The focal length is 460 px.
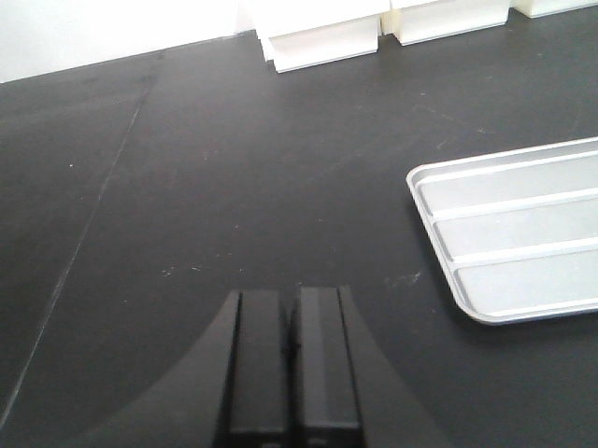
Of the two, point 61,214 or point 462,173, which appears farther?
point 61,214

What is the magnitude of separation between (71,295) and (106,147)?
230 mm

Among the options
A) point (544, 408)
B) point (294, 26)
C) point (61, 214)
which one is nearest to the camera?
point (544, 408)

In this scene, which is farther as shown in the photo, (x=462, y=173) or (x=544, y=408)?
(x=462, y=173)

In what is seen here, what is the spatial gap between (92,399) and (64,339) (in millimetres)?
56

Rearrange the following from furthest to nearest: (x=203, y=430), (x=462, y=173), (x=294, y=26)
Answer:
(x=294, y=26) > (x=462, y=173) > (x=203, y=430)

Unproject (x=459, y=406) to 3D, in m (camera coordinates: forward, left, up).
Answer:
(0.219, -0.079, -0.096)

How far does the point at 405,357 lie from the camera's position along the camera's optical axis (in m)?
0.243

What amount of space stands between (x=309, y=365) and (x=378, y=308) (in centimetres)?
19.6

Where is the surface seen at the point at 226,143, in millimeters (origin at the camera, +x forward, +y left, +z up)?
(468, 65, 60)

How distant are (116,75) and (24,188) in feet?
0.945

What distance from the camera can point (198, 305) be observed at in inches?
11.82

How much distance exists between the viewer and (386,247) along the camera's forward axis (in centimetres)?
30.8

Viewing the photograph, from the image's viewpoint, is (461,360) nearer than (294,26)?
Yes

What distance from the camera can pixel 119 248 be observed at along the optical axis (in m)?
0.365

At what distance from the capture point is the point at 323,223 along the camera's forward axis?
34.0 centimetres

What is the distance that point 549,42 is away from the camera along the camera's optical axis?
19.84 inches

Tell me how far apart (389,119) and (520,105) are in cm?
11.4

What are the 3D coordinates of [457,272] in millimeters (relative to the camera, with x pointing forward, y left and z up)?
(279, -100, -42)

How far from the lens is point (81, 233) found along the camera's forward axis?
0.391 metres

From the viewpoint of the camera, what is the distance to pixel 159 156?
1.554ft

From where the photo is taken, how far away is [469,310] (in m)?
0.249
